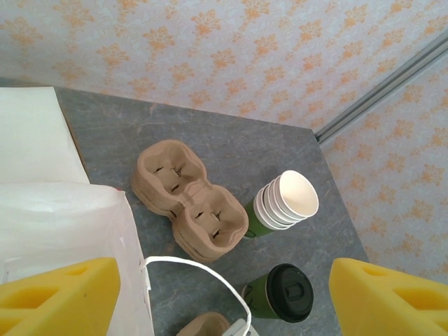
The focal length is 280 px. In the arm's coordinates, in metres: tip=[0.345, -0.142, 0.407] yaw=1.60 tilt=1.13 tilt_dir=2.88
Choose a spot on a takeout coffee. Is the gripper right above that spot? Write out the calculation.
Takeout coffee: at (284, 293)
Going straight down, the gripper lands at: (80, 333)
Gap right in the image: about 0.257 m
Gap up in the image: about 0.054 m
Image right, in the arm's axes = (cos(yaw), sin(yaw)) = (cos(1.60), sin(1.60)) = (-0.029, 1.000)
Image up, in the arm's axes = (-sin(yaw), cos(yaw)) = (-1.000, -0.029)
Move = gap right * image right + gap up * image up = 0.257 * (-0.029, 1.000) + 0.054 * (-1.000, -0.029) = (-0.061, 0.255) m
New position = tip + move = (0.345, -0.142) + (-0.061, 0.255) = (0.284, 0.113) m
Distance to move = sqrt((-0.061)^2 + 0.255^2) = 0.262 m
Lined up (within 0.02 m)? 0.262 >= 0.02, so no
